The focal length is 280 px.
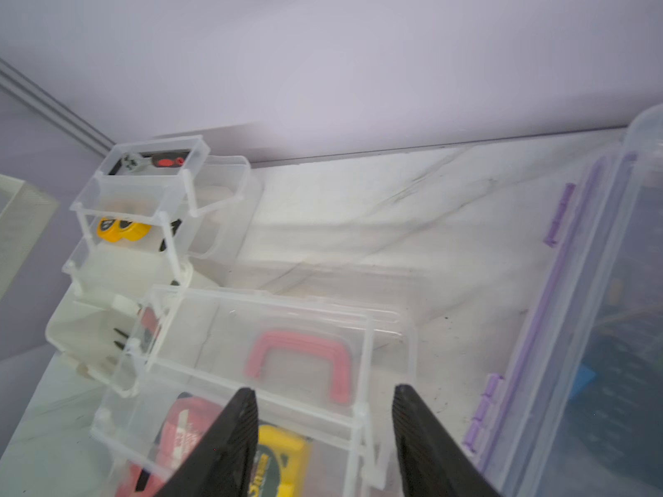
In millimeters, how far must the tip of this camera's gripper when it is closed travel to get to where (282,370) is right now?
255

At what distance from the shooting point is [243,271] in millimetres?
412

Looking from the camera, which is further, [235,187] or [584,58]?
[235,187]

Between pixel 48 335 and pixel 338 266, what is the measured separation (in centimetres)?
44.9

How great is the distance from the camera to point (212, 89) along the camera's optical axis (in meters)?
0.39

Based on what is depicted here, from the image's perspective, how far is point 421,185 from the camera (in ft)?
1.16

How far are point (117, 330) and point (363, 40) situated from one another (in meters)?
0.54

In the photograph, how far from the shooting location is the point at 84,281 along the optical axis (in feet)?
1.41

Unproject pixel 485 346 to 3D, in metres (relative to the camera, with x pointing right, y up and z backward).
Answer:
(0.141, -0.084, -0.263)

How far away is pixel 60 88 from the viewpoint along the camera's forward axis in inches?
17.84

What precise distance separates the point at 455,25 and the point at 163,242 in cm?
41.0

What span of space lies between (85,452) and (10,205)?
340mm

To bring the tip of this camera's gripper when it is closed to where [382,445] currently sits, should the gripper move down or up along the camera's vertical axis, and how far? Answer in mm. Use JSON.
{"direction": "down", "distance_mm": 122}

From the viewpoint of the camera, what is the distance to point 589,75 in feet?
0.91

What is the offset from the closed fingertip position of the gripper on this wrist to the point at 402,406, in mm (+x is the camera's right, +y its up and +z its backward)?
(25, 3, 7)

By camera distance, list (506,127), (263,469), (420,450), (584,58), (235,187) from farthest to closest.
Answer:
(235,187), (506,127), (584,58), (263,469), (420,450)

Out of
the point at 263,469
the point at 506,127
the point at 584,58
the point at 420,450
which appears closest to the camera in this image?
the point at 420,450

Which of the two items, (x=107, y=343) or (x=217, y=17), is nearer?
(x=217, y=17)

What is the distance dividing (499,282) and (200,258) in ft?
1.16

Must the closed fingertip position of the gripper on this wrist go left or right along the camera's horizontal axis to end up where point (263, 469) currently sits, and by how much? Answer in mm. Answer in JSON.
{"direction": "left", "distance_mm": 46}

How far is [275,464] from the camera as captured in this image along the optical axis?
199 mm

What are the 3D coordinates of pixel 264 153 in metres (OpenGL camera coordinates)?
(-0.115, 0.152, -0.474)

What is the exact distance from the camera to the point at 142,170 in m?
0.38

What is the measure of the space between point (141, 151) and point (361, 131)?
1.084ft

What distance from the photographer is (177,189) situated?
337mm

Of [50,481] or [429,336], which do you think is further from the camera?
[50,481]

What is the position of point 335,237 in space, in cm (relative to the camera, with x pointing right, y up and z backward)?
(0.5, 1.4, -37.3)
